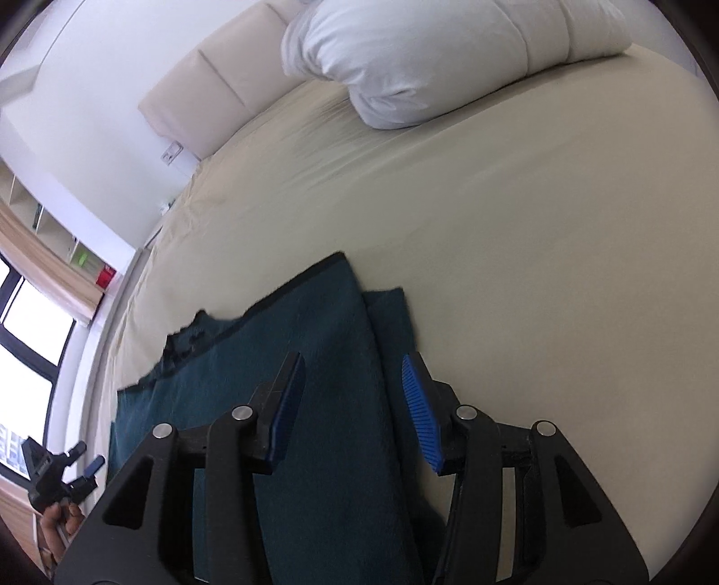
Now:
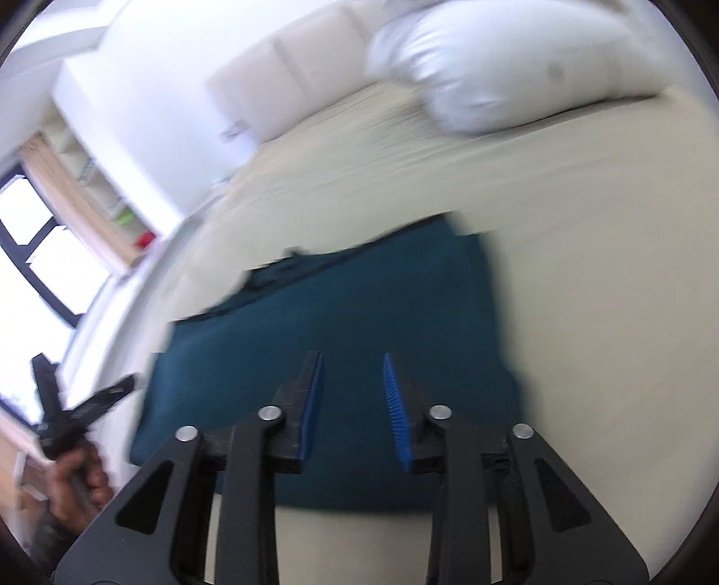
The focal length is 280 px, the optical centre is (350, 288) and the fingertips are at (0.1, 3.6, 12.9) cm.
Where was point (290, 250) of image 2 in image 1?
[200, 314]
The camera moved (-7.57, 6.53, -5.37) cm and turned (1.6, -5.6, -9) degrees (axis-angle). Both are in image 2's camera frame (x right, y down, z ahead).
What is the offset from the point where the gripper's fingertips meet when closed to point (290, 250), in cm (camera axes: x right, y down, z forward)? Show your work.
Same point in image 1: (200, 314)
Lens distortion: too large to triangulate
Depth by eye ≈ 36.9 cm
Right of the camera = (x - centre x) * depth / focal length = (290 - 350) * 36.9 / 280 = -7.9 cm
Down from the camera = (y - centre y) * depth / focal length = (250 - 288) * 36.9 / 280 = -5.0 cm
From the fingertips = (right, down, depth) - fingertips = (-7.9, -5.0, 36.9) - (0.1, 3.6, 12.9) = (-8.0, -8.6, 24.0) cm
Is that point where the fingertips would close? no
